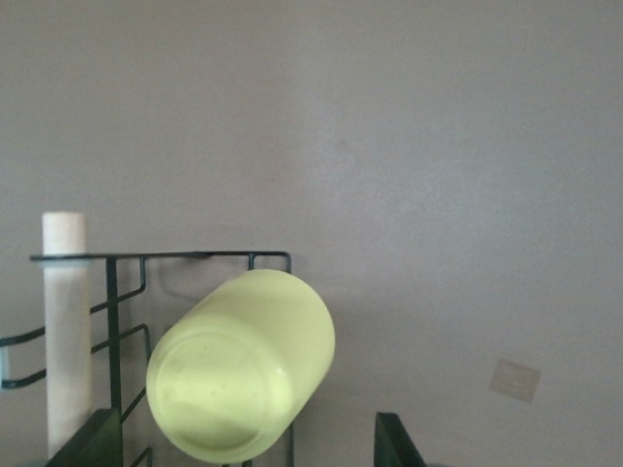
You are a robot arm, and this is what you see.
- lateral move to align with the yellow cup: Left by 4 millimeters.
